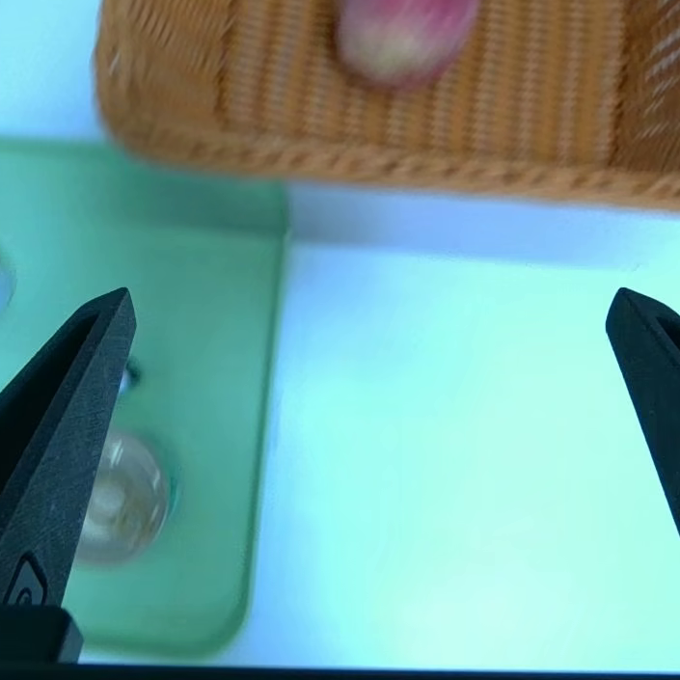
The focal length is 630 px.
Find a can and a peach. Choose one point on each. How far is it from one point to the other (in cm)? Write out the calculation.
Can: at (122, 503), depth ≈ 30.0 cm
Peach: at (406, 30), depth ≈ 29.3 cm
Offset in the image plane ≈ 26.2 cm
Depth offset = 30.0 − 29.3 = 0.7 cm
Distance = √(offset in the image plane² + depth offset²) = √(26.2² + 0.7²) = 26.2 cm
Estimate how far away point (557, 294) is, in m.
0.345
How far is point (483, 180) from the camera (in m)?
0.261
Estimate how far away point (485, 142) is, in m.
0.348
